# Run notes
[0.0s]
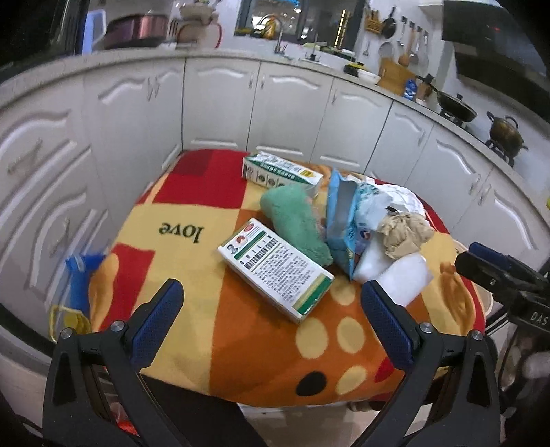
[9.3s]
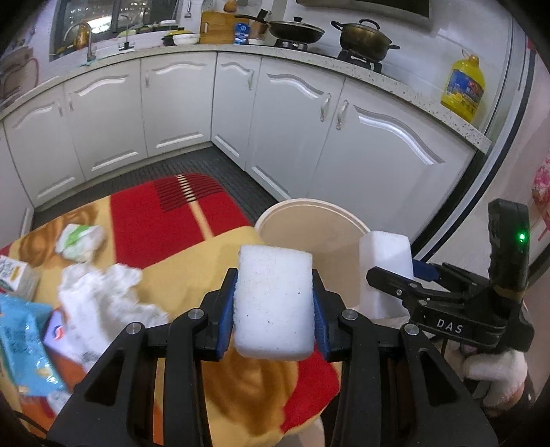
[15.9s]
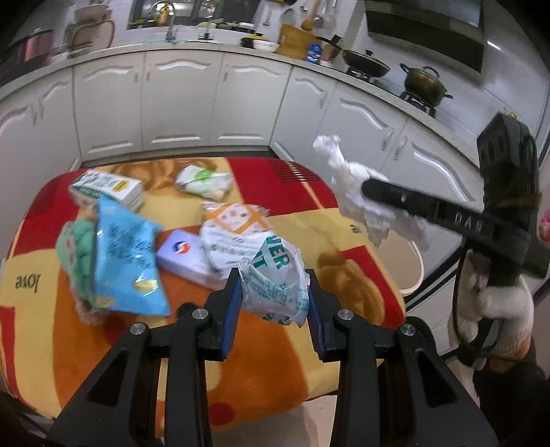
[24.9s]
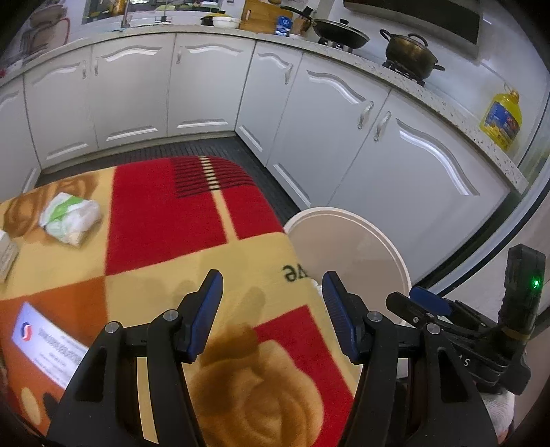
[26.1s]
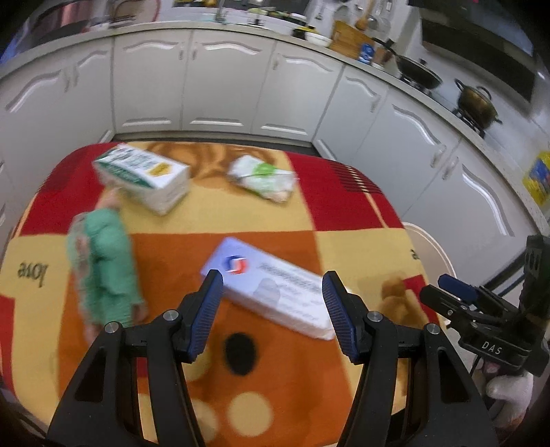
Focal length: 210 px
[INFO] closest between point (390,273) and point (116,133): point (390,273)
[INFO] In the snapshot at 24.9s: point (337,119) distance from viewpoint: 0.67 m
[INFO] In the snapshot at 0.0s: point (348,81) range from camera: 1.05 m
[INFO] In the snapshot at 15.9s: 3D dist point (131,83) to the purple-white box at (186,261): 1.23 m
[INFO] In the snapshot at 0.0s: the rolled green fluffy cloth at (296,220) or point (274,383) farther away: the rolled green fluffy cloth at (296,220)
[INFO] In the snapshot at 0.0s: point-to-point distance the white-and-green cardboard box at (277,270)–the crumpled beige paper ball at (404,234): 0.13 m
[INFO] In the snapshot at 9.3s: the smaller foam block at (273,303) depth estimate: 0.09 m
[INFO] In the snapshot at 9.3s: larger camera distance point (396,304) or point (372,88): point (372,88)
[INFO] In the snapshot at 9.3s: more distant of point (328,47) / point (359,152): point (328,47)
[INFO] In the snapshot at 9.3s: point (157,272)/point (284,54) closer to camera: point (157,272)
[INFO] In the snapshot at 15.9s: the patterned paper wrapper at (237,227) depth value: 0.24 m
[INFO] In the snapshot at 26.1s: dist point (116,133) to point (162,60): 0.55 m
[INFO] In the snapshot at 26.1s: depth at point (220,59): 0.86 m
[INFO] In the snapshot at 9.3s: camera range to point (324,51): 0.98 m
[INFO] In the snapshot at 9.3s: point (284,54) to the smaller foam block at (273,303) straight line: 0.86 m
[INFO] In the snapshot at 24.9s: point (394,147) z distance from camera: 0.52 m
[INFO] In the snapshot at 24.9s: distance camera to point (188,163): 0.27 m
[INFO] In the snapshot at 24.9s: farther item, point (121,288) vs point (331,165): point (331,165)
